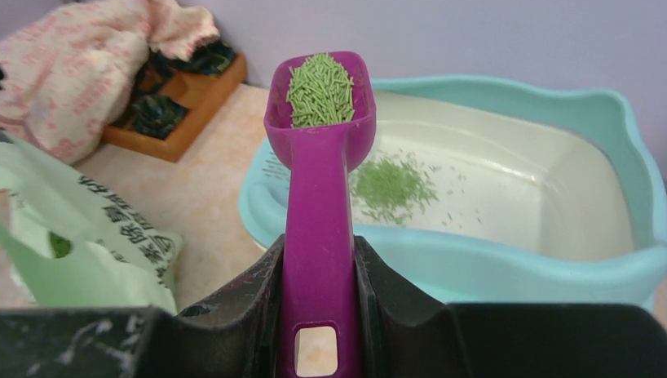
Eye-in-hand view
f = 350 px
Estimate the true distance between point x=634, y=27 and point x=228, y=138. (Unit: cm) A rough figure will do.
Around 61 cm.
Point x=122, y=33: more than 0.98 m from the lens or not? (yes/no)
No.
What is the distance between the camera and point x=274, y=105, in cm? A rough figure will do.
Around 19 cm.
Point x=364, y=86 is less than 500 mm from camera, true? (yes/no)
Yes.
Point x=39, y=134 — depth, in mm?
Around 521 mm.
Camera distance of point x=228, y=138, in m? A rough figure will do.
Around 0.63 m.
